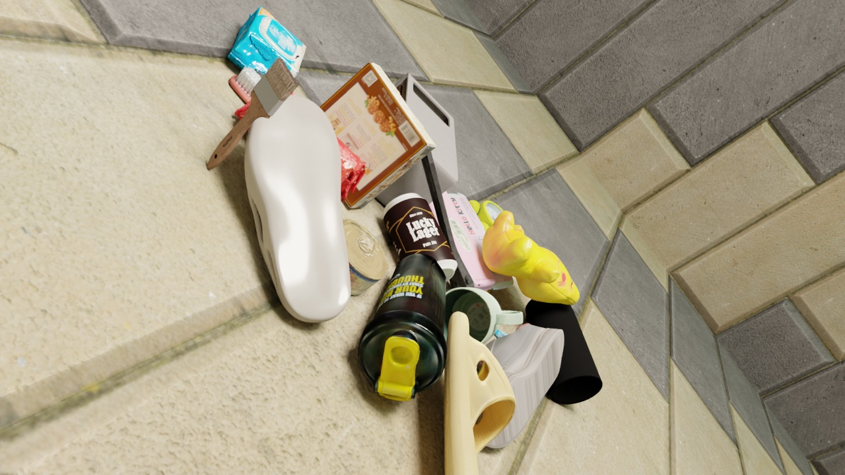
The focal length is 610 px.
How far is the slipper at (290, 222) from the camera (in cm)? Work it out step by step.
Edges: (290, 95), (308, 323)
Real size across the view ≈ 25.7 cm
Apparent size = sqrt((308 - 290)^2 + (323 - 95)^2) = 229 px
Distance from the camera = focal length * real size / apparent size = 610 * 25.7 / 229 = 68.5 cm
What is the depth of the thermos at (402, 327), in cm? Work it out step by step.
Edges: (406, 255), (406, 400)
Real size across the view ≈ 17.1 cm
Apparent size = 400 - 255 = 145 px
Distance from the camera = focal length * real size / apparent size = 610 * 17.1 / 145 = 71.9 cm
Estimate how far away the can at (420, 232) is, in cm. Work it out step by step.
Edges: (401, 194), (447, 282)
Real size across the view ≈ 14.2 cm
Apparent size = sqrt((447 - 401)^2 + (282 - 194)^2) = 99 px
Distance from the camera = focal length * real size / apparent size = 610 * 14.2 / 99 = 87.5 cm
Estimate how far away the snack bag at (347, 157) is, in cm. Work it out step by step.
Edges: (249, 101), (357, 185)
Real size across the view ≈ 17.4 cm
Apparent size = sqrt((357 - 249)^2 + (185 - 101)^2) = 137 px
Distance from the camera = focal length * real size / apparent size = 610 * 17.4 / 137 = 77.5 cm
